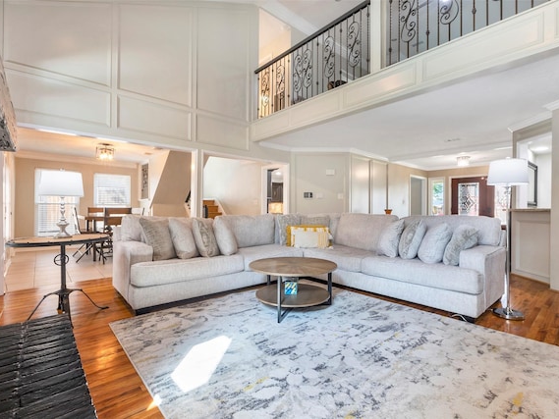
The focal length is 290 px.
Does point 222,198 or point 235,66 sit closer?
point 235,66

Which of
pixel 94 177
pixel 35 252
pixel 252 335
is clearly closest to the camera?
pixel 252 335

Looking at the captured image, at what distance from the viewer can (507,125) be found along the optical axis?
4.44 meters

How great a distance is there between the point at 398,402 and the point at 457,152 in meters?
6.06

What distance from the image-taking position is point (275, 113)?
5.06m

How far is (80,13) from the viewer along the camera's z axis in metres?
3.88

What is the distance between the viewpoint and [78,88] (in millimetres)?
3864

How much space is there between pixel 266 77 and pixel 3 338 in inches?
230

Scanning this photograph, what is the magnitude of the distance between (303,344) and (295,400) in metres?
0.58

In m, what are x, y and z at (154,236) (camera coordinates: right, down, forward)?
(-1.31, 0.29, 3.09)

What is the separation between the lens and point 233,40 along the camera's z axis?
5.46 meters

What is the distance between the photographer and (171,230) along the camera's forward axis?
10.6 ft

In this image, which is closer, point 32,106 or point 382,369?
point 382,369

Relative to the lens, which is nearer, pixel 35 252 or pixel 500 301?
pixel 500 301

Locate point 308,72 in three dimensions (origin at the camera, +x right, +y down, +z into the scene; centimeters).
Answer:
(66, -303, 637)

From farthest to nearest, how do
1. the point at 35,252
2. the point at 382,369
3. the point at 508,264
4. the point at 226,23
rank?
the point at 35,252
the point at 226,23
the point at 508,264
the point at 382,369

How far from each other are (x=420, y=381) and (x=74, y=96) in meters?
4.77

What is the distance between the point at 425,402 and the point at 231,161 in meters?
7.30

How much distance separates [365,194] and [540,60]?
177 inches

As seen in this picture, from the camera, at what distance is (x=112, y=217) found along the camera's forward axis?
5864 mm

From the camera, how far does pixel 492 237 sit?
2961 mm

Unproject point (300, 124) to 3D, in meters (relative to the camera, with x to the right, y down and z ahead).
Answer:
(0.33, -1.35, 4.58)

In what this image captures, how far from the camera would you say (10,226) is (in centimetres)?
605
